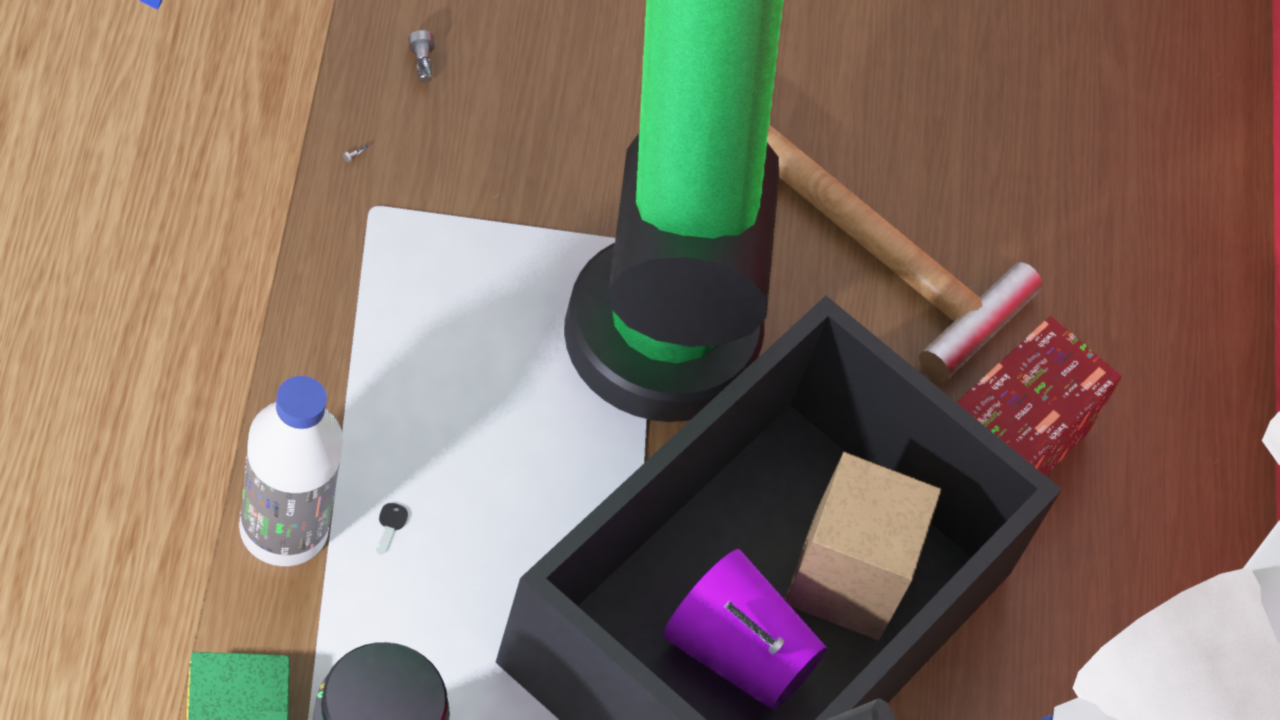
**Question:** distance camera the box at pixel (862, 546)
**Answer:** ~1.83 meters

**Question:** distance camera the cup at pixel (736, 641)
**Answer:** ~1.82 meters

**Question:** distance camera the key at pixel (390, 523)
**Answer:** ~1.89 meters

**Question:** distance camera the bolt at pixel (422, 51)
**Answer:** ~2.08 meters

